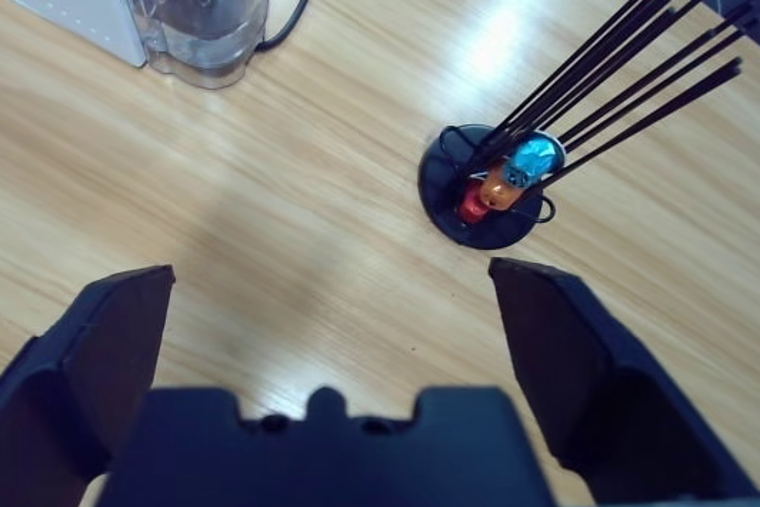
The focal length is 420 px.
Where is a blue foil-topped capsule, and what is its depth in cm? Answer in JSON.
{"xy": [536, 157], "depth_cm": 25.9}
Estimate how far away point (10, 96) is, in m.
0.307
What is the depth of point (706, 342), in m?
0.385
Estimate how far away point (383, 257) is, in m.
0.342
